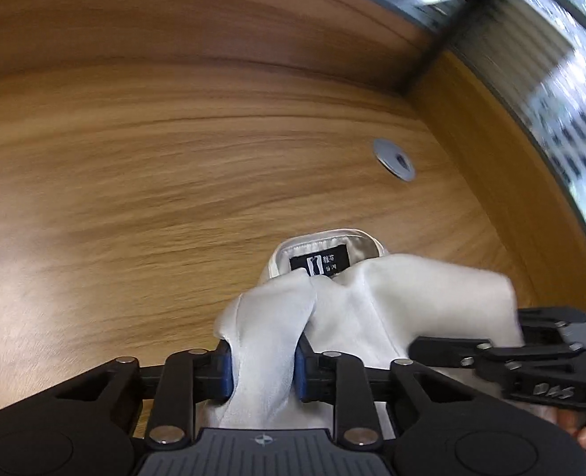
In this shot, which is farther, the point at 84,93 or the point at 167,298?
the point at 84,93

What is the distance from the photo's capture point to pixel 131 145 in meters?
0.204

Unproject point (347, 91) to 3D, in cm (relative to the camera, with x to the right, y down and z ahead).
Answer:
(7.5, -19.5, 41.1)

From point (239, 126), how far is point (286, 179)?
0.063 m

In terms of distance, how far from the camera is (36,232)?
143mm

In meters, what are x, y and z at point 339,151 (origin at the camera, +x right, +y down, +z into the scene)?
(0.046, -0.085, 0.316)

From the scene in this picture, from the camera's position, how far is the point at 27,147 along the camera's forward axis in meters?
0.162

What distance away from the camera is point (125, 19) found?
21.6 cm

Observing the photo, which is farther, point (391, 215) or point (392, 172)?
point (392, 172)

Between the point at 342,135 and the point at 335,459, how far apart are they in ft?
1.066

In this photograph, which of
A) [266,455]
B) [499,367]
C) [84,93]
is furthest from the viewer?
[84,93]

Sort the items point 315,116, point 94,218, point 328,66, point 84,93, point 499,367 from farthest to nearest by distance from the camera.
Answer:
point 328,66, point 315,116, point 84,93, point 94,218, point 499,367

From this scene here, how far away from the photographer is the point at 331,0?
11.95 inches

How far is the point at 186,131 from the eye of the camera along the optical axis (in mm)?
236

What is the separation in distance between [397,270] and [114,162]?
0.187 metres

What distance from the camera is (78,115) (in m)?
0.196

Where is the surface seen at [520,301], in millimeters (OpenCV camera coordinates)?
(307, 79, 364)

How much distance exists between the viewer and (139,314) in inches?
5.96

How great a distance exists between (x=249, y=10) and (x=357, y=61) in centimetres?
19.1

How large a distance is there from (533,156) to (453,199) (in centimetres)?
15.7

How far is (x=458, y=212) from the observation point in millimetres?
382

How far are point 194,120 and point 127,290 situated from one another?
0.152 m

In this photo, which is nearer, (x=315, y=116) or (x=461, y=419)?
(x=461, y=419)
